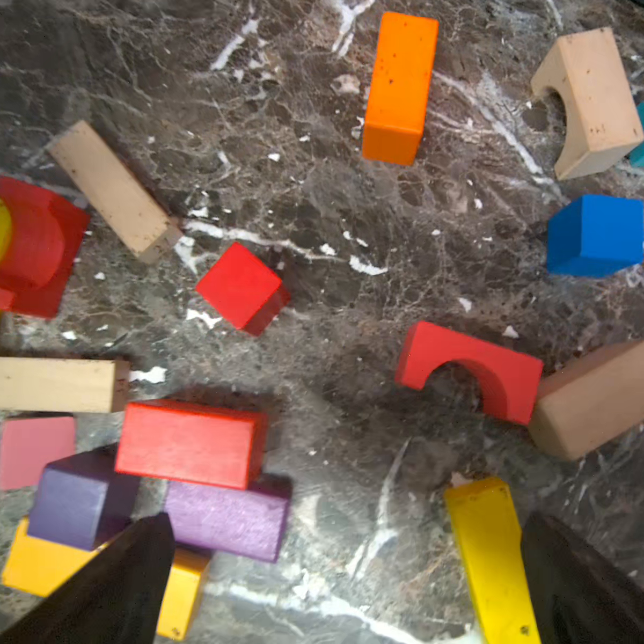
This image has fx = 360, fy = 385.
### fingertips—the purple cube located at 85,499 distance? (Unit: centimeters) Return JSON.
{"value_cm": 13.1}

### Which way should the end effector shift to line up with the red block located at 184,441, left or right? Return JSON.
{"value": "left"}

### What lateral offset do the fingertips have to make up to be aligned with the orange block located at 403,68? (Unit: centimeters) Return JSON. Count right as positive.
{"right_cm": 2.9}

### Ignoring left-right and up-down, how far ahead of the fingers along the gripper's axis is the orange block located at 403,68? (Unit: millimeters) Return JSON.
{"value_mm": 155}

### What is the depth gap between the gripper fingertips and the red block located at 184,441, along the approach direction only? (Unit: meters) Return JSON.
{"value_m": 0.061}

